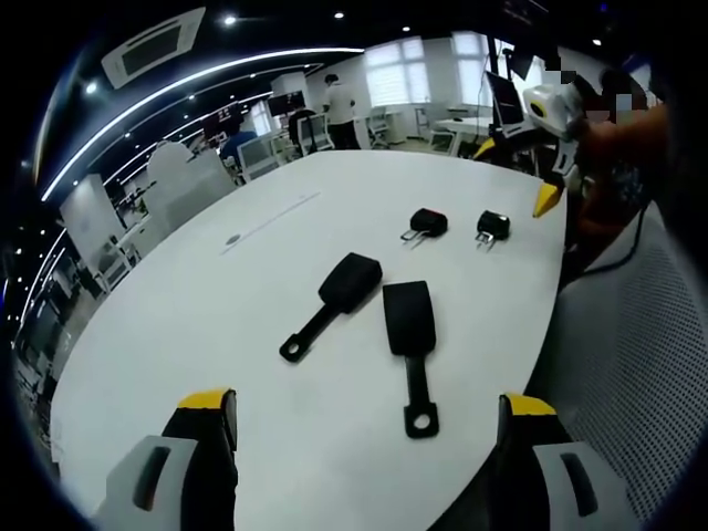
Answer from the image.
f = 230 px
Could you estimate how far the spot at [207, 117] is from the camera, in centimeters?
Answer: About 254.0 cm.
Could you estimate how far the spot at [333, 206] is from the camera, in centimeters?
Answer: About 46.8 cm.
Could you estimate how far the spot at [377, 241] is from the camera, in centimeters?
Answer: About 35.0 cm.
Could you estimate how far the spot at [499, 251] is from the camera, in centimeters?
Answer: About 29.3 cm.
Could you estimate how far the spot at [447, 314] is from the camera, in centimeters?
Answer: About 23.8 cm.
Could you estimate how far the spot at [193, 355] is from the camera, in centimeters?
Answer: About 24.5 cm.
